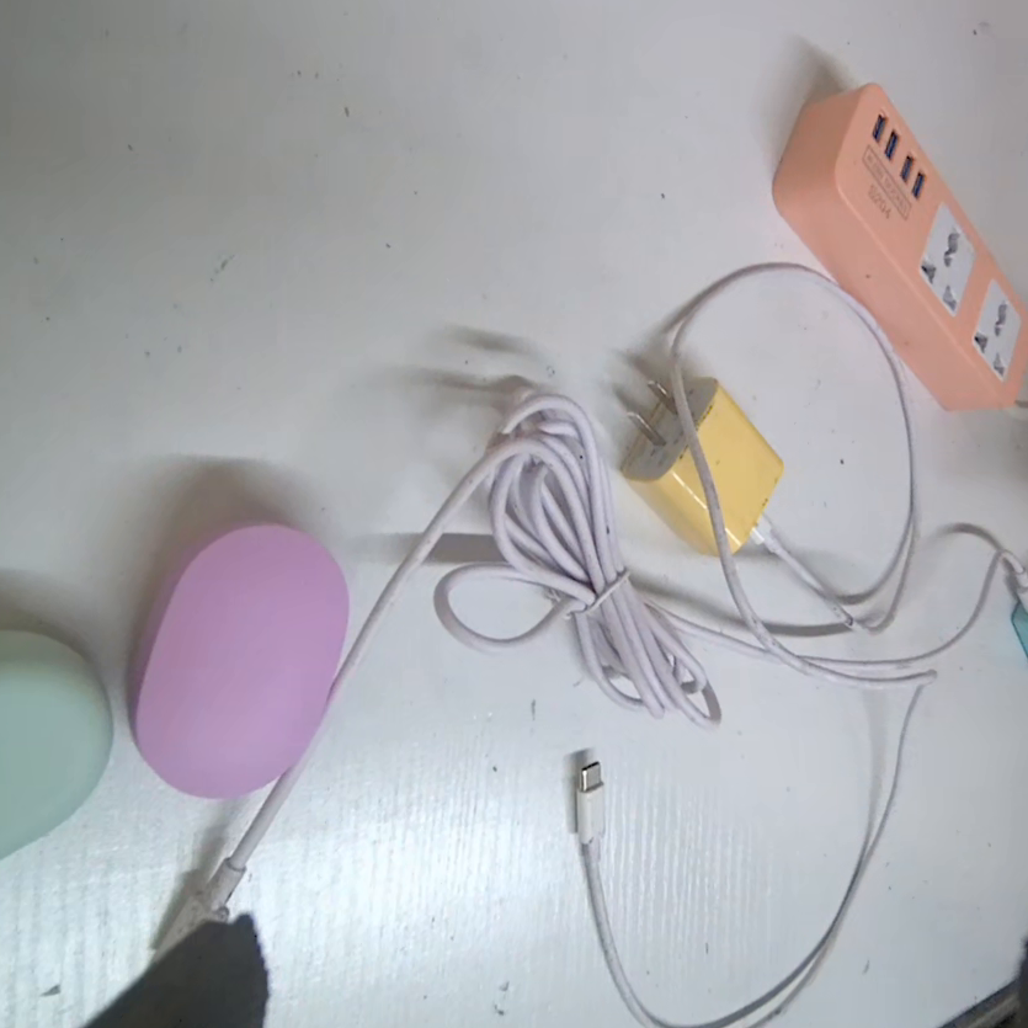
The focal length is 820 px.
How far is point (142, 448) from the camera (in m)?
0.194
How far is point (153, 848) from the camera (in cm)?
19.8
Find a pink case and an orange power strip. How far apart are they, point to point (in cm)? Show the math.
Pink case: at (251, 627), depth ≈ 18.8 cm
Orange power strip: at (867, 201), depth ≈ 31.4 cm
Difference in the image plane ≈ 22.0 cm
Depth difference = 31.4 − 18.8 = 12.6 cm
Distance = √(difference in the image plane² + depth difference²) = √(22.0² + 12.6²) = 25.4 cm
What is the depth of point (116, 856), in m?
0.194
